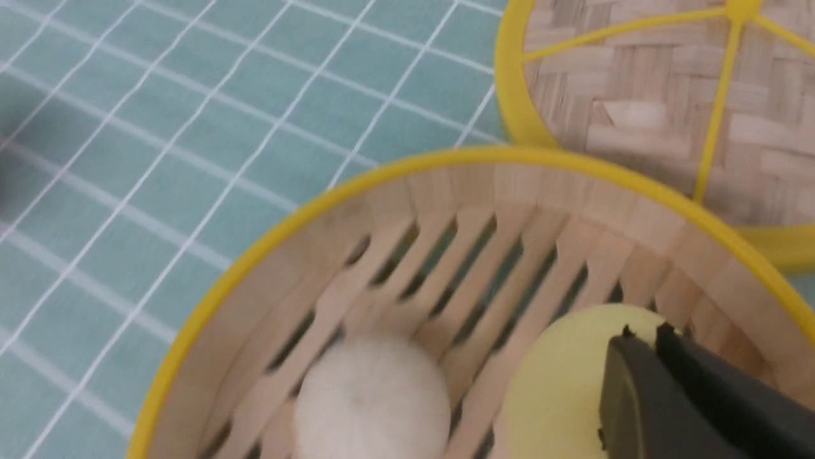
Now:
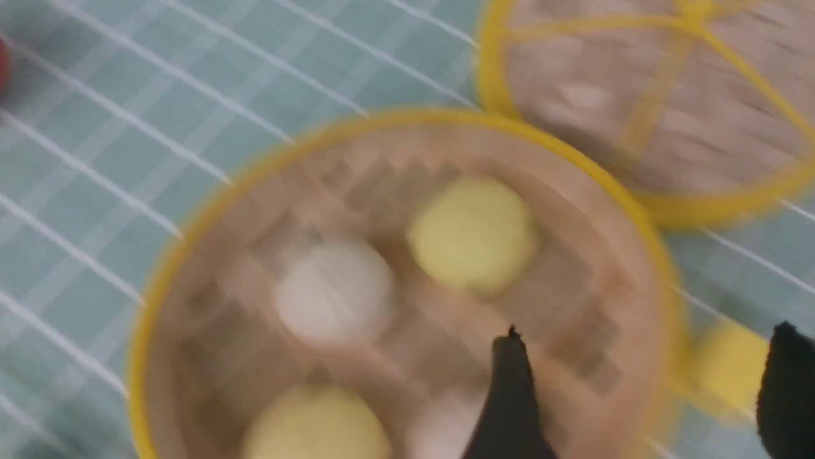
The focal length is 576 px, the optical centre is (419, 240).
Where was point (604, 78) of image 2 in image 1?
[649, 88]
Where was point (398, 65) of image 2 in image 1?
[406, 108]
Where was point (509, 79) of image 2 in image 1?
[536, 105]
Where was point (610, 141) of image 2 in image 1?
[671, 161]
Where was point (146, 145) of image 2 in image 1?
[137, 235]
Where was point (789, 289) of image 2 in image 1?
out of view
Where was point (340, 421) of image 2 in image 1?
out of view
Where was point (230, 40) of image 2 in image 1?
[220, 107]
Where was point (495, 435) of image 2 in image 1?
on the gripper
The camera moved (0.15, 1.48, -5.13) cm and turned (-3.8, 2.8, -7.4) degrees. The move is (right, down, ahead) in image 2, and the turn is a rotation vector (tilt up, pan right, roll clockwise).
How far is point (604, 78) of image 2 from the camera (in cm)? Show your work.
In image 1: (649, 88)
Lens distortion: small
With the camera's turn undone = (649, 88) rotated by (3.8, -2.8, 7.4) degrees = (641, 79)
Parallax in x = 641 − 604 = 37 px
Pixels from centre = 641 − 419 = 222 px
Depth = (focal length × move right − pixels from centre × move ahead) / parallax = (576 × 0.15 − 222 × (-5.13)) / 37 = (86.4 − (-1138.86)) / 37 = 1225.26 / 37 = 33.1 cm
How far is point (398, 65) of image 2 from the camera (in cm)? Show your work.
In image 1: (406, 108)
Lens distortion: small
With the camera's turn undone = (406, 108) rotated by (3.8, -2.8, 7.4) degrees = (397, 65)
Parallax in x = 397 − 398 = -1 px, too small to triangulate
Depth ≈ 39.3 cm
